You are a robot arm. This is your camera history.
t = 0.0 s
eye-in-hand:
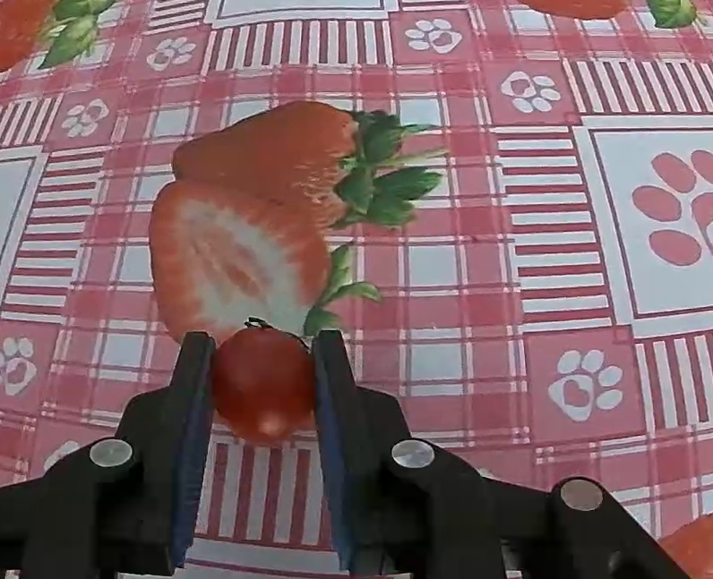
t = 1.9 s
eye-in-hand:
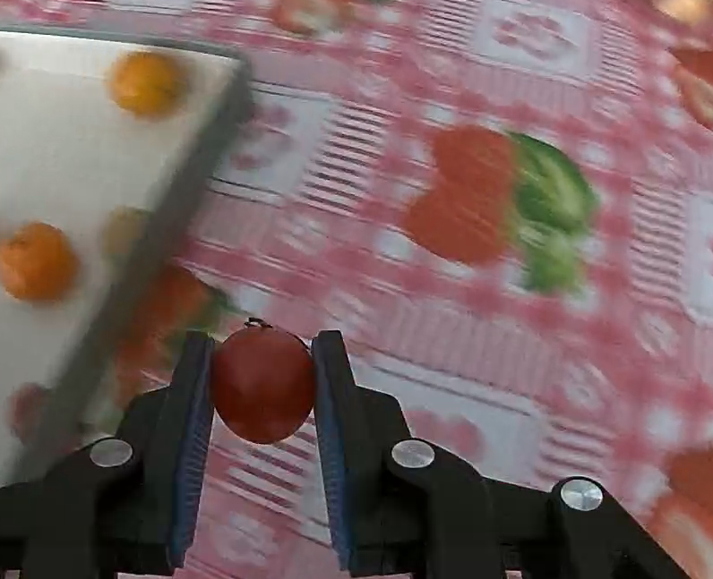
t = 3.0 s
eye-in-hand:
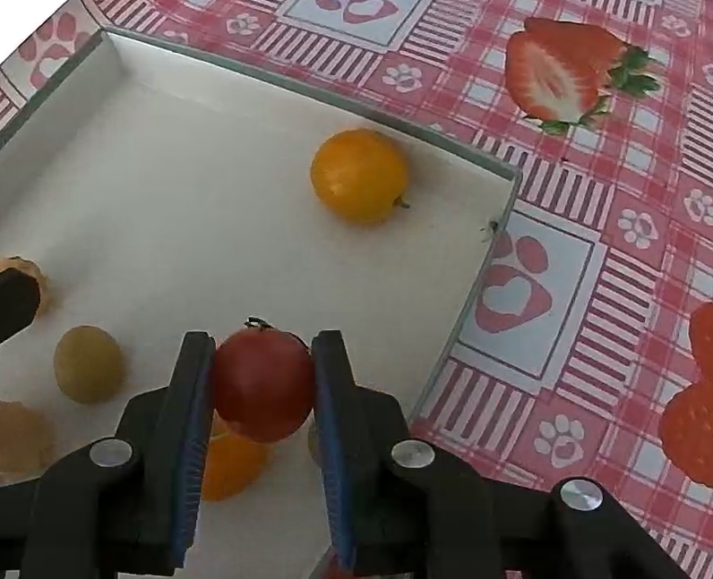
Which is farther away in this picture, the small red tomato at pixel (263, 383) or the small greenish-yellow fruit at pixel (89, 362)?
The small greenish-yellow fruit
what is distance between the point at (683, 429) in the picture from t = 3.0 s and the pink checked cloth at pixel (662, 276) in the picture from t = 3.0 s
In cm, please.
Approximately 6.2 cm
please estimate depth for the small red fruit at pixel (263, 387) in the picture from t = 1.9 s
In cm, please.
Approximately 10.5 cm
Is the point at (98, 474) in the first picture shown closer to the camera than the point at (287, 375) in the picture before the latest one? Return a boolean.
True
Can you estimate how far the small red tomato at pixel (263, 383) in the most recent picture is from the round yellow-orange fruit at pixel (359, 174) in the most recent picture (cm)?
Approximately 10.7 cm
